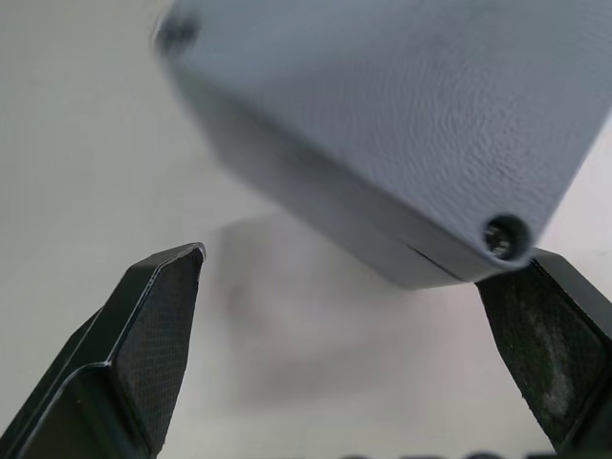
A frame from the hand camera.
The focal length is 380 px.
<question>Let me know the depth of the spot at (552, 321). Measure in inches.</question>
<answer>Estimated at 2.7 inches.</answer>
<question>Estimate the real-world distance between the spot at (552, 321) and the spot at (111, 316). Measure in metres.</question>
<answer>Around 0.079 metres.</answer>
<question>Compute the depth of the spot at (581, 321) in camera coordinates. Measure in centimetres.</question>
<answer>Around 6.3 centimetres.</answer>
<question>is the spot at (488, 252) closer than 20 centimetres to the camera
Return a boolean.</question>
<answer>true</answer>
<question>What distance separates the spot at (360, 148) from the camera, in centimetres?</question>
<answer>Its depth is about 6.2 centimetres.</answer>
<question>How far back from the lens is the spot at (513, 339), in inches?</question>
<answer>It's roughly 3.2 inches from the lens.</answer>
